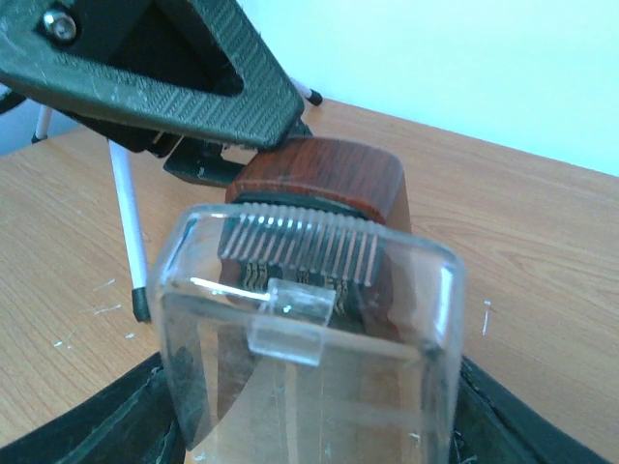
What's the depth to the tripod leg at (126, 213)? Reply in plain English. It's roughly 0.300 metres from the lens.
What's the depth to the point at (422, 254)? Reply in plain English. It's roughly 0.065 metres from the lens.
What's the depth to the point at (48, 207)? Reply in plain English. It's roughly 0.421 metres from the lens.
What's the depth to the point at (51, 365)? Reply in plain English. It's roughly 0.273 metres from the lens.
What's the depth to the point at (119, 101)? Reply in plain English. It's roughly 0.094 metres from the lens.
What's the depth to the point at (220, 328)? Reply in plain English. It's roughly 0.066 metres from the lens.
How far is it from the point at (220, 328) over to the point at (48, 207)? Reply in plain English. The distance is about 0.453 metres.
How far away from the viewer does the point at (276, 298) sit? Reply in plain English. Its depth is about 0.063 metres.
